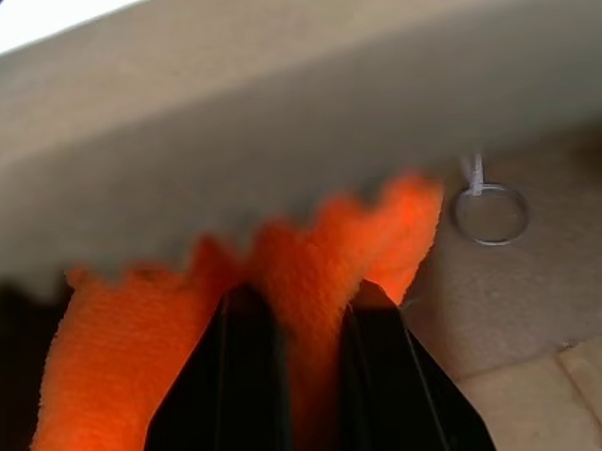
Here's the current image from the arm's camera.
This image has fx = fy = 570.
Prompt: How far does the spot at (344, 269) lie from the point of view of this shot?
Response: Approx. 8.3 centimetres.

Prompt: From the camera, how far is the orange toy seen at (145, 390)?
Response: Approx. 7.6 centimetres.

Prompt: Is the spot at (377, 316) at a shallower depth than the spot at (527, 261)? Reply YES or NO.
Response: YES.

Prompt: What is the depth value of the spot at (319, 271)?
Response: Approx. 8.0 centimetres.

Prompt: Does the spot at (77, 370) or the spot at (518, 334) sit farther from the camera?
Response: The spot at (518, 334).

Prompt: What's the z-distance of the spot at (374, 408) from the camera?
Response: Approx. 6.5 centimetres.

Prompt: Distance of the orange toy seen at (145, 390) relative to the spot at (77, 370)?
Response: Approx. 1.3 centimetres.

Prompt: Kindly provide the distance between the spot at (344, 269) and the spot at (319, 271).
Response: Approx. 0.5 centimetres.

